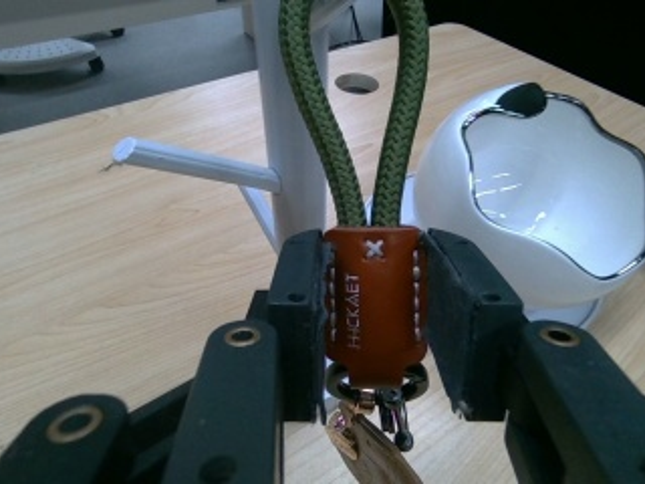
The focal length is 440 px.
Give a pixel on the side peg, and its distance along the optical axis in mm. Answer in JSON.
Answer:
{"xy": [196, 164], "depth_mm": 117}

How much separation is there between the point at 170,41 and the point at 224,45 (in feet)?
0.805

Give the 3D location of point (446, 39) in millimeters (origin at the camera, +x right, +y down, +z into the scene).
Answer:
(169, -275, 588)

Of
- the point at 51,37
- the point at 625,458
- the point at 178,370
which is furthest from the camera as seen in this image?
the point at 51,37

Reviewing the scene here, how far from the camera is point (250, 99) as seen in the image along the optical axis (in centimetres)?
45.8

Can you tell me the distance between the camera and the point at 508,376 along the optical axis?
0.075 m

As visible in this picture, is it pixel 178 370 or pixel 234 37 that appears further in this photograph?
pixel 234 37

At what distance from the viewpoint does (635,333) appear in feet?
0.891

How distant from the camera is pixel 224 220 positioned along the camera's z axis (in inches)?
12.99

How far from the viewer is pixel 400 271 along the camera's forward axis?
0.306ft

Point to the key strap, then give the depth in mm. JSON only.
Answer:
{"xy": [373, 303], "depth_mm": 93}

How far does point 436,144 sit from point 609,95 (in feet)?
1.238

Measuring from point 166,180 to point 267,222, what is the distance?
200mm

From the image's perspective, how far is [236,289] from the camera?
286 mm

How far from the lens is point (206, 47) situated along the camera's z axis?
1917mm

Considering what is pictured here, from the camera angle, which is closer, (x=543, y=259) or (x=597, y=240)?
(x=543, y=259)

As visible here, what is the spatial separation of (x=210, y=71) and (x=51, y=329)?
169.4 cm

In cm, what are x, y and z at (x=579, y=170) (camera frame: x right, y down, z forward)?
(16.7, -4.7, 27.9)

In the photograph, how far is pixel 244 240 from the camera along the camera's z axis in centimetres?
31.5
